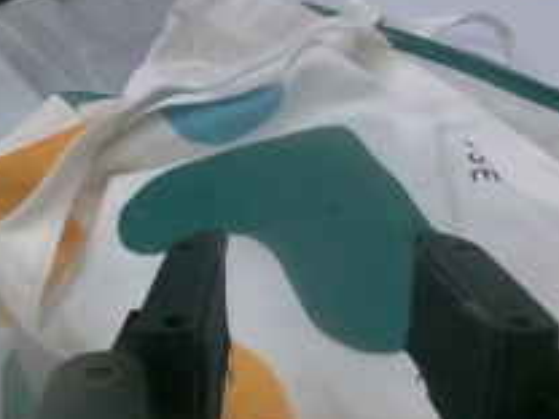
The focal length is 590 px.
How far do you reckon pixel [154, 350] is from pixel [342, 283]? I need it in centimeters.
~10.8 cm

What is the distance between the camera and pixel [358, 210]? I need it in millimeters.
Its depth is about 192 mm.

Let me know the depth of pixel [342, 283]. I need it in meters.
That's 0.175 m.

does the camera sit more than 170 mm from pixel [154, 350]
No.

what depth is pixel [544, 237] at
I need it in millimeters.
It's roughly 186 mm from the lens.

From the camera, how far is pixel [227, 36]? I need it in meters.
I'd say 0.320 m.

